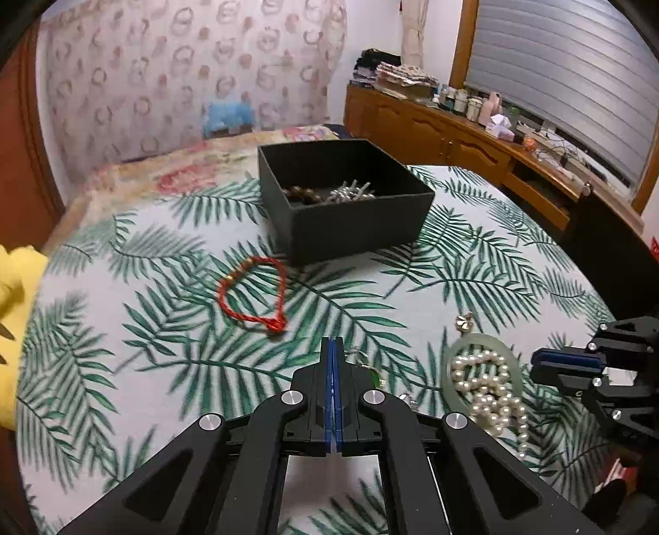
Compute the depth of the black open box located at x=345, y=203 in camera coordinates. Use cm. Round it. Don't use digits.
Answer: eighteen centimetres
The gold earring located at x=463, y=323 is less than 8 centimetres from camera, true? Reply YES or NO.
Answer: NO
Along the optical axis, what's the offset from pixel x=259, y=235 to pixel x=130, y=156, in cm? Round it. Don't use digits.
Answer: one hundred nineteen centimetres
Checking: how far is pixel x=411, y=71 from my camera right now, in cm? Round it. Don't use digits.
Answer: one hundred thirty-eight centimetres
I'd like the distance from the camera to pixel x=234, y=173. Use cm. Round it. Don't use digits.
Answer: ninety-two centimetres
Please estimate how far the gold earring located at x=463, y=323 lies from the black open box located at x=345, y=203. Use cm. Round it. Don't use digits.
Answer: thirteen centimetres
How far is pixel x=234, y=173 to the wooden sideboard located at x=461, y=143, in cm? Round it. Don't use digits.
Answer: one hundred fourteen centimetres
